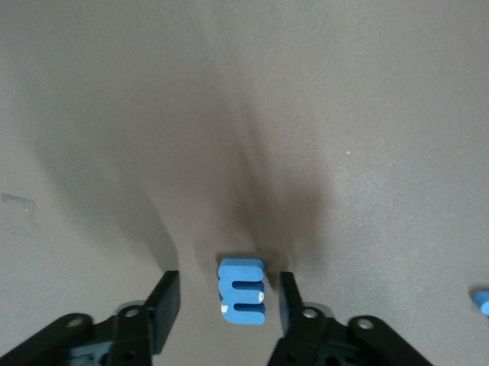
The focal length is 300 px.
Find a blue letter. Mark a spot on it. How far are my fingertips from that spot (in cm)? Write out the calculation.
Where the fingertips would meet: pixel (228, 298), depth ≈ 16.4 cm
Blue letter: pixel (242, 290), depth ≈ 15.6 cm
Ahead = object depth − fingertip depth = 15.6 − 16.4 = -0.8 cm
Right of the fingertips ≈ 0.8 cm
Down from the fingertips ≈ -0.7 cm
Straight-line distance = √(ahead² + right² + down²) = √((-0.8)² + 0.8² + (-0.7)²) = 1.3 cm
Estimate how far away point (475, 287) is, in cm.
14.8
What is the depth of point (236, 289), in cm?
15.6
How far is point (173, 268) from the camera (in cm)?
16.5
